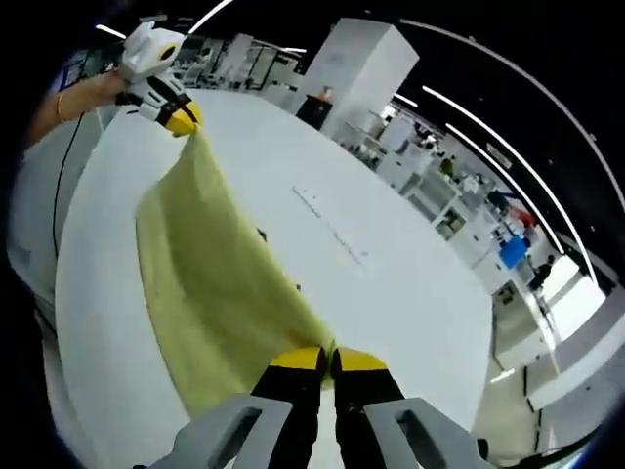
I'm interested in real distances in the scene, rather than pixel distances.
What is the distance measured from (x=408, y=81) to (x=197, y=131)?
6062 mm

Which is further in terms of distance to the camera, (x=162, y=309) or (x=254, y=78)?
(x=254, y=78)

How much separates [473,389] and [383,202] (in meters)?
0.660

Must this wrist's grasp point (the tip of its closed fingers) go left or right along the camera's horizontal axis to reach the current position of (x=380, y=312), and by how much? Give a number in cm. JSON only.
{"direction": "right", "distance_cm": 9.3}

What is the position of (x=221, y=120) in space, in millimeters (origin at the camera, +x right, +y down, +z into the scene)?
(-421, -537, 661)

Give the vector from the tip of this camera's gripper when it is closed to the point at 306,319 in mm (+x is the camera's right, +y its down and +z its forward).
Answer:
(-21, -13, -7)

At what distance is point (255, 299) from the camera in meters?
0.140

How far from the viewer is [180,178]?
0.642 feet

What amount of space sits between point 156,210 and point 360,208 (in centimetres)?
51.5

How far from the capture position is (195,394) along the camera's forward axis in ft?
0.475

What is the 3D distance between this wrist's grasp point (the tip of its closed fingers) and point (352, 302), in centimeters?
22.0

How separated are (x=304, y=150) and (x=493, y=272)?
2032 mm

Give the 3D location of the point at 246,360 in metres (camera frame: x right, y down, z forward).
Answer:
(-0.067, 0.098, 0.156)

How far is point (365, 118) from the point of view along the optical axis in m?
2.179

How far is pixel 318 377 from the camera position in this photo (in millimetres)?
78

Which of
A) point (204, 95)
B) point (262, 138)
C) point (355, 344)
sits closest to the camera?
point (355, 344)

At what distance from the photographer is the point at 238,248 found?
0.155m

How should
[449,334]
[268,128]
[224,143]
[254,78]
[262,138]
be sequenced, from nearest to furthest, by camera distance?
[449,334], [224,143], [262,138], [268,128], [254,78]

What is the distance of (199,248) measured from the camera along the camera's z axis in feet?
0.590

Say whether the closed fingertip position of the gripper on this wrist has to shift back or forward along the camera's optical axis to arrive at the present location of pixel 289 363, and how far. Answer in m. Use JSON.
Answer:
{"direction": "back", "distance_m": 0.042}

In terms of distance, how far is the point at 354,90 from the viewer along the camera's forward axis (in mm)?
2149

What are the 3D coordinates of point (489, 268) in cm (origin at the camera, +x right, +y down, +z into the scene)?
(165.7, 18.3, 155.8)

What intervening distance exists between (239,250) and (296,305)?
0.067 meters

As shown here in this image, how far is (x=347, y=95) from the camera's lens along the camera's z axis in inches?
85.05

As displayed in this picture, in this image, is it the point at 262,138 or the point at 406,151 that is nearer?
the point at 262,138

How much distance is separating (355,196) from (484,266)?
181.4 cm
